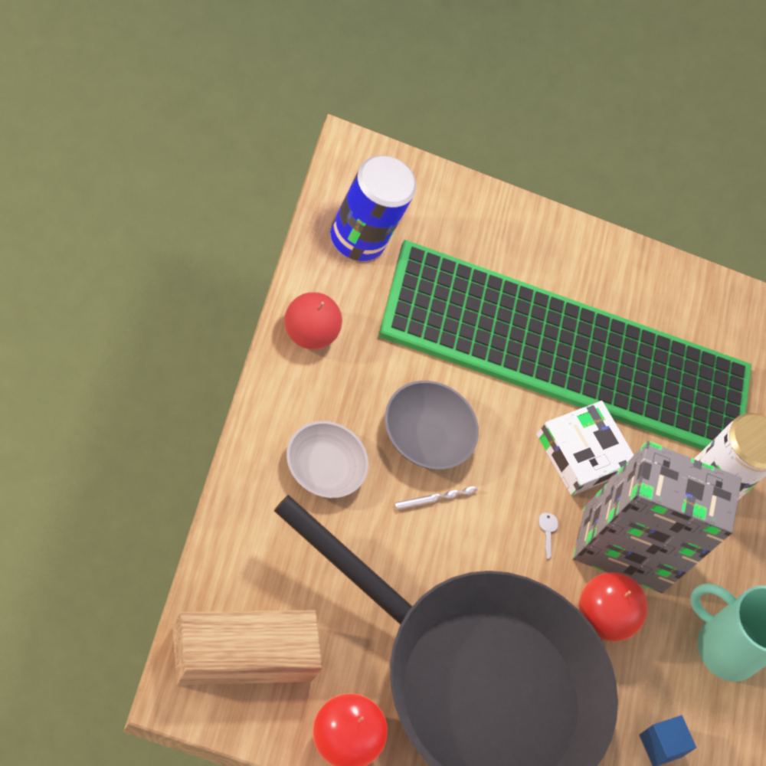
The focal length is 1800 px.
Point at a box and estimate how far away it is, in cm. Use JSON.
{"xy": [585, 447], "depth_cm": 195.2}
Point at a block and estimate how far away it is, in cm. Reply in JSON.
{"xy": [247, 647], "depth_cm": 171.9}
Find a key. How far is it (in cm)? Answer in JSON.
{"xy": [548, 528], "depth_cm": 192.3}
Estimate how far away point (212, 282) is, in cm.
272.4
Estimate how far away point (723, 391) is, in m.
2.059
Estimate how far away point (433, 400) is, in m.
1.947
